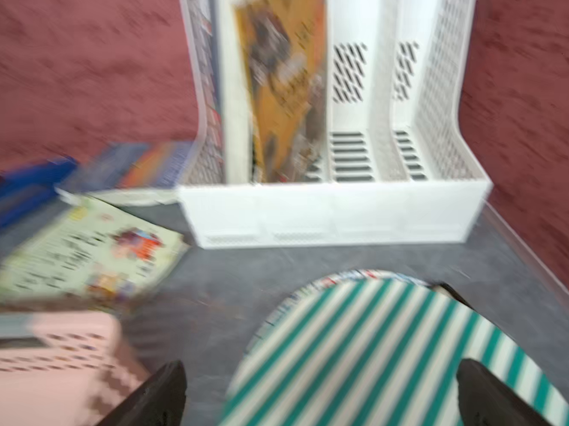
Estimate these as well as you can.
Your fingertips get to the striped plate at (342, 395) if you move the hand 14 mm to the right, 125 mm down and 77 mm forward.
